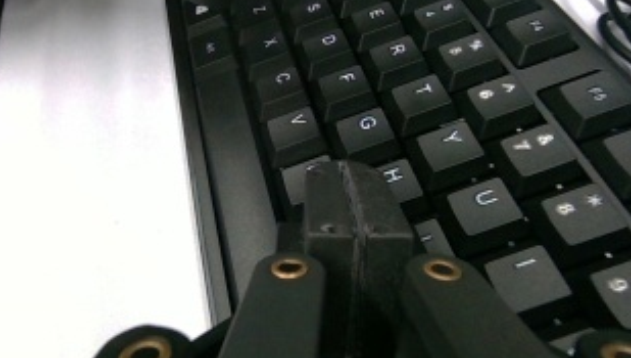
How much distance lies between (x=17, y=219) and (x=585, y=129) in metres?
0.184

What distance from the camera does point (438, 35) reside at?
0.143 metres

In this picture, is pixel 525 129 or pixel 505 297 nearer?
pixel 505 297

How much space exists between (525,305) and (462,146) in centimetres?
4.3

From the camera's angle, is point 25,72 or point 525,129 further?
point 25,72

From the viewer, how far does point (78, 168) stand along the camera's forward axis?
163 mm

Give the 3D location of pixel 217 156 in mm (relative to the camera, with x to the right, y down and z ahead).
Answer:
(-30, -7, 136)

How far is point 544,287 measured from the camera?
0.100 meters

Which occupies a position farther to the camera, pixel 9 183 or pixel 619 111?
pixel 9 183

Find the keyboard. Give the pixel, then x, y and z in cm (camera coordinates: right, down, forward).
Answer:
[433,62], at (3.7, -3.7, 14.1)

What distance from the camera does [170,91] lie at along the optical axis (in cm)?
17.5

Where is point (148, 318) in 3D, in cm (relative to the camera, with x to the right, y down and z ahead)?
(-5.0, 4.1, 13.0)

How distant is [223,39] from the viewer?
16.1 centimetres

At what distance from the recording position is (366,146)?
0.413 ft

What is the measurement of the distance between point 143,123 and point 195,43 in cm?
3.7

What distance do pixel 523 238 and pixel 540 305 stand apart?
17 millimetres

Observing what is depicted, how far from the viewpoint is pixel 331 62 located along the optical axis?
0.482 feet

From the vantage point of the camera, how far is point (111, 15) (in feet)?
0.682
